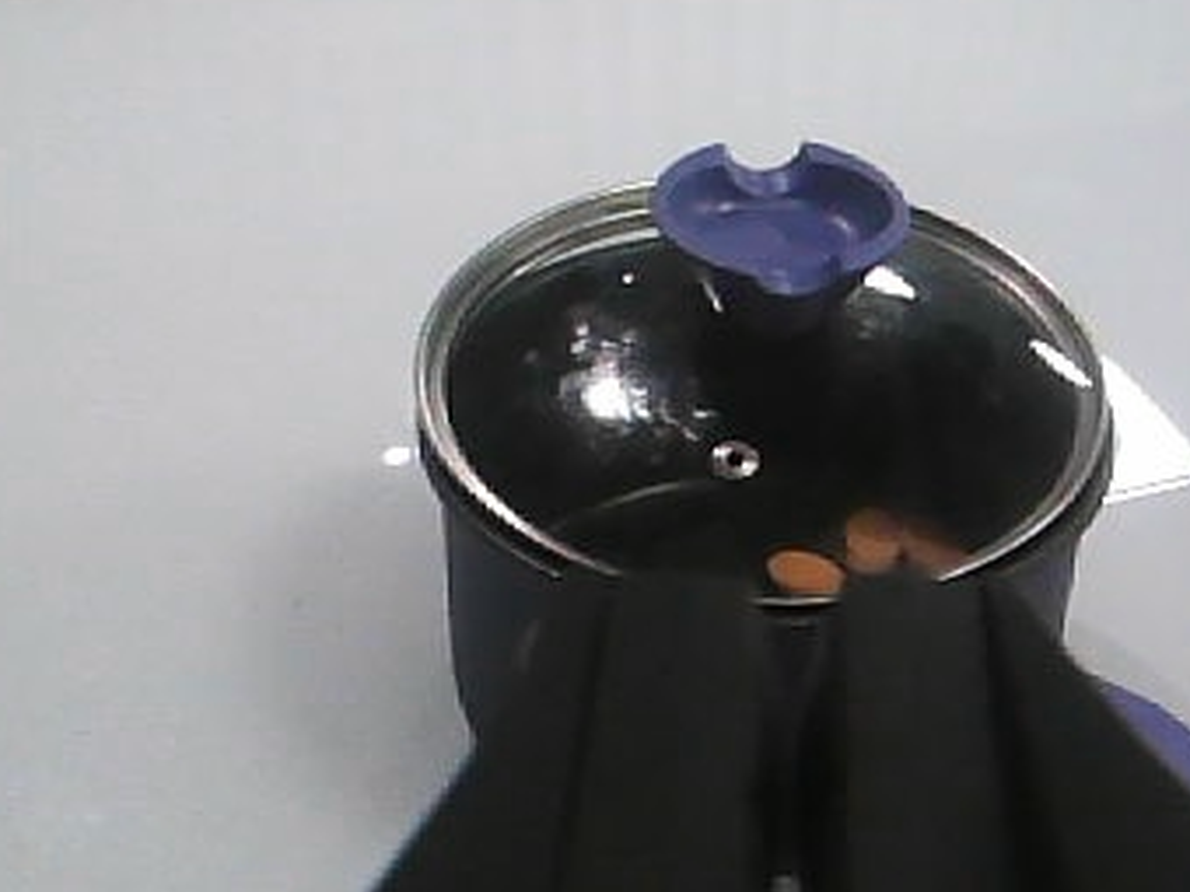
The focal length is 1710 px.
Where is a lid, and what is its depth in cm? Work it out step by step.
Location: (747, 341)
Edge pixels: (418, 374), (1100, 374)
Size in pixels = 1100 - 418 = 682 px
Actual size ≈ 16.9 cm
Distance from the camera = focal length × actual size / size in pixels = 1710 × 16.9 / 682 = 42.4 cm
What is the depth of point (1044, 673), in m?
0.097
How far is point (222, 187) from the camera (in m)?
0.687
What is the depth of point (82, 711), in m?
0.440
